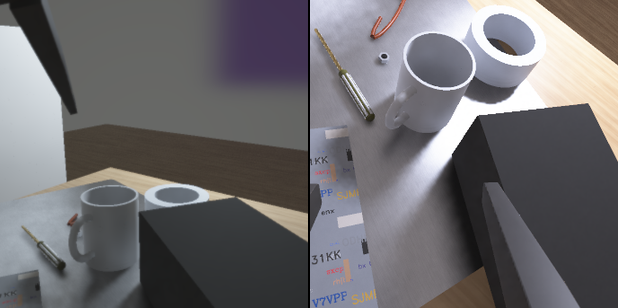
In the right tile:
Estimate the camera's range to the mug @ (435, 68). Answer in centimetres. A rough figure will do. 40 cm.
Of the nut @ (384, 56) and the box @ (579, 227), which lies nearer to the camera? The box.
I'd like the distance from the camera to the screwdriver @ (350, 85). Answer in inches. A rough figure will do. 15 in.
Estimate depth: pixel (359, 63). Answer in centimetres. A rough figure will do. 41 cm.
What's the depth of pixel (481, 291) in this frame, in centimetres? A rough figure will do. 34 cm.
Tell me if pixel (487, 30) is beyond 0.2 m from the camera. Yes.
